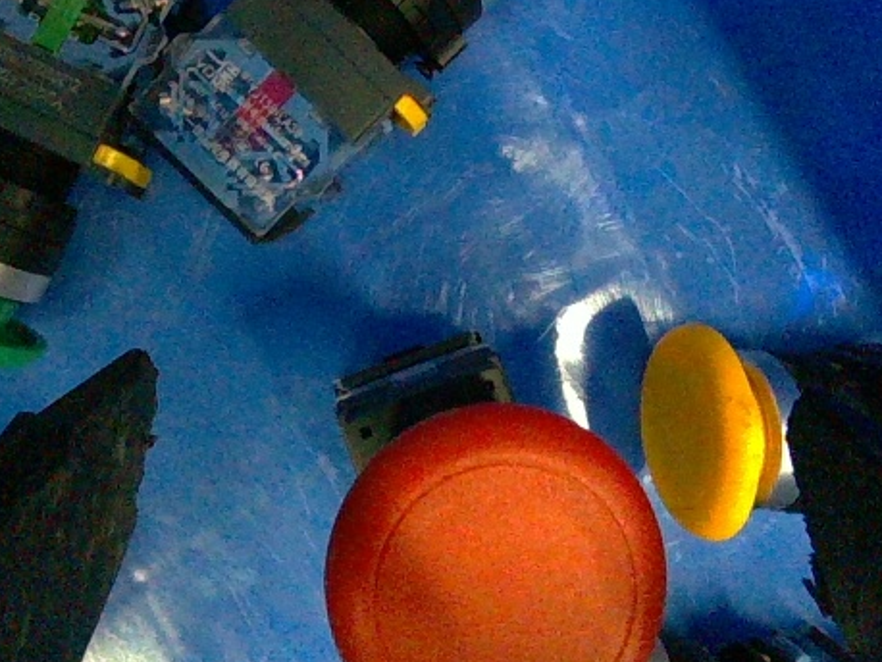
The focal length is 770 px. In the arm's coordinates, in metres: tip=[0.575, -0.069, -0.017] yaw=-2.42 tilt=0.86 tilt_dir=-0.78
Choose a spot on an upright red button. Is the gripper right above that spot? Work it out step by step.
Upright red button: at (497, 551)
Going straight down, the gripper lands at: (461, 408)
Offset right in the image ≈ 0.003 m
Offset up in the image ≈ -0.020 m
Image right, in the arm's axes = (cos(yaw), sin(yaw)) = (cos(-2.42), sin(-2.42)) = (-0.751, -0.661)
Image up, in the arm's axes = (-sin(yaw), cos(yaw)) = (0.661, -0.751)
Move = offset right × image right + offset up × image up = 0.003 × (-0.751, -0.661) + (-0.020) × (0.661, -0.751) = (-0.015, 0.013) m
Target = tip + move = (0.575, -0.069) + (-0.015, 0.013) = (0.560, -0.056) m
Distance to move = √((-0.015)² + 0.013²) = 0.01985 m
Lined up (within 0.02 m)? 0.01985 < 0.02, so yes
